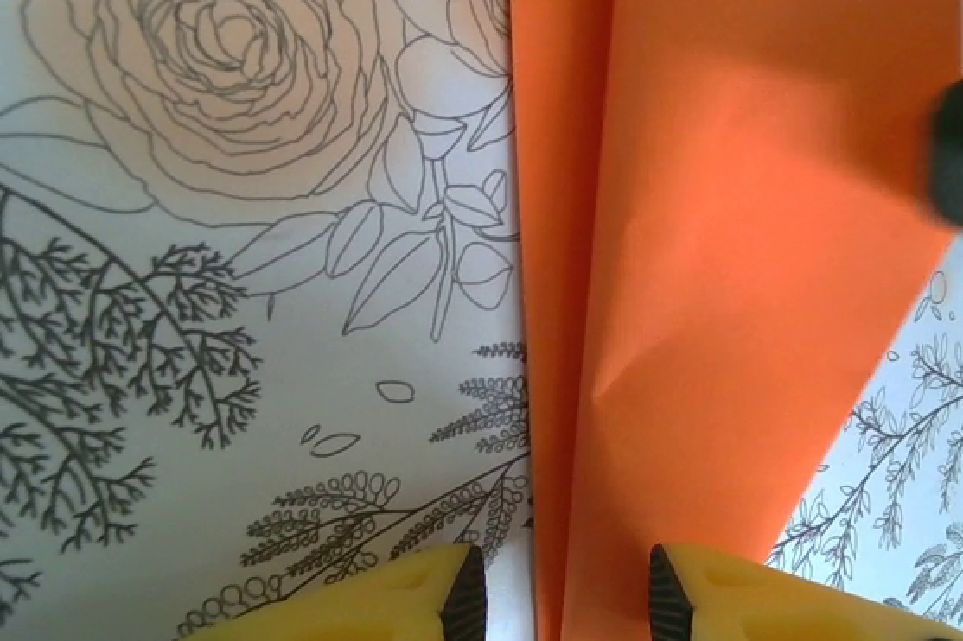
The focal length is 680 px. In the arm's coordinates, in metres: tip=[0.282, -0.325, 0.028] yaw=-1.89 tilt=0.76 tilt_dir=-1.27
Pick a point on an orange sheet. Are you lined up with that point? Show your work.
Orange sheet: pixel (785, 40)
Spot straight below the gripper: (519, 546)
Error right in the image ≈ 0.024 m
Error up in the image ≈ 0.072 m
Image right, in the arm's axes = (cos(yaw), sin(yaw)) = (cos(-1.89), sin(-1.89)) = (-0.314, -0.949)
Image up, in the arm's axes = (-sin(yaw), cos(yaw)) = (0.949, -0.314)
Move = error right · image right + error up · image up = 0.024 · (-0.314, -0.949) + 0.072 · (0.949, -0.314) = (0.061, -0.045) m
New position = tip + move = (0.282, -0.325) + (0.061, -0.045) = (0.343, -0.370) m
Length of the move = √(0.061² + (-0.045)²) = 0.076 m
Lined up (within 0.02 m)? 0.076 ≥ 0.02, so no
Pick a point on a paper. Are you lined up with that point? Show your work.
Paper: pixel (263, 355)
Spot straight below the gripper: (519, 546)
Error right in the image ≈ -0.036 m
Error up in the image ≈ 0.032 m
Image right, in the arm's axes = (cos(yaw), sin(yaw)) = (cos(-1.89), sin(-1.89)) = (-0.314, -0.949)
Image up, in the arm's axes = (-sin(yaw), cos(yaw)) = (0.949, -0.314)
Move = error right · image right + error up · image up = -0.036 · (-0.314, -0.949) + 0.032 · (0.949, -0.314) = (0.042, 0.024) m
New position = tip + move = (0.282, -0.325) + (0.042, 0.024) = (0.324, -0.301) m
Length of the move = √(0.042² + 0.024²) = 0.048 m
Lined up (within 0.02 m)? 0.048 ≥ 0.02, so no
